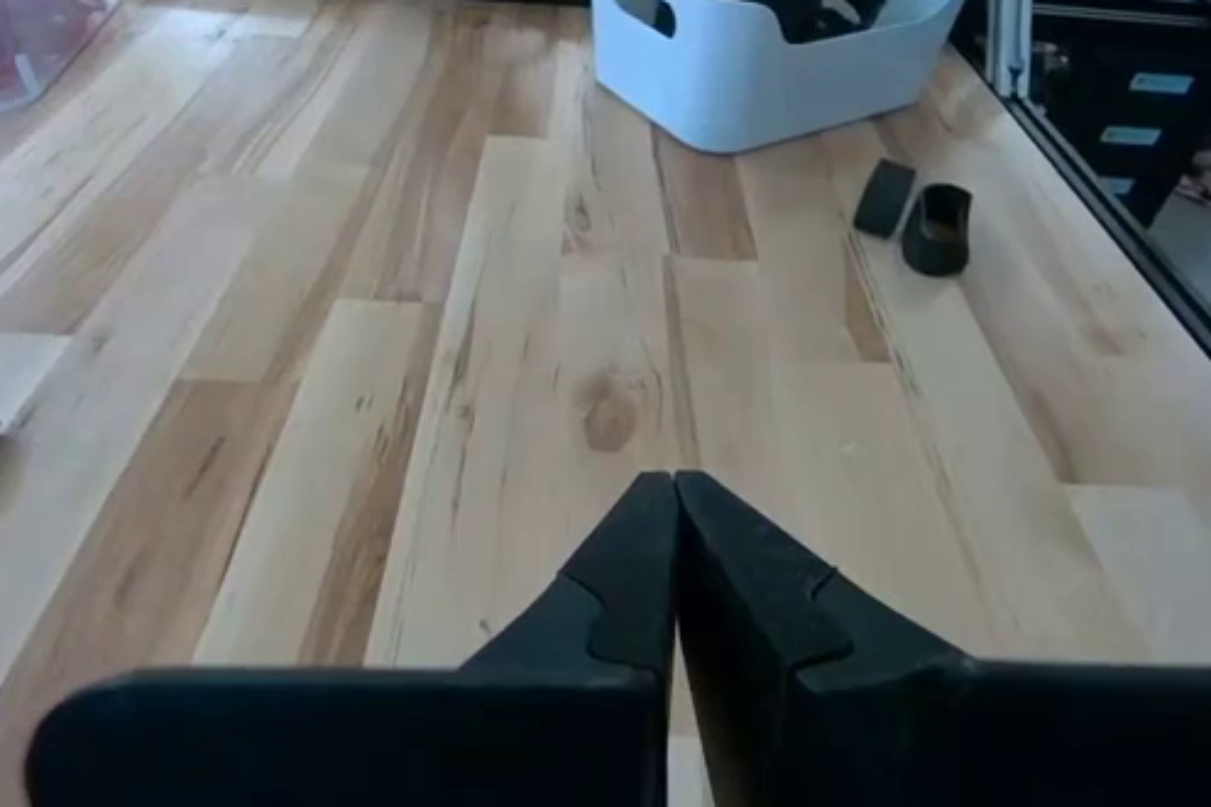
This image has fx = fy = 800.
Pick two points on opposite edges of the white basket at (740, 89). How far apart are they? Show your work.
Physical span: about 20.0 cm
Edge pixels: (595, 40), (945, 40)
Apparent span = 945 - 595 = 350 px
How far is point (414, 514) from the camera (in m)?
0.243
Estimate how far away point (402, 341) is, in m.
0.299
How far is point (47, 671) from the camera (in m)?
0.200
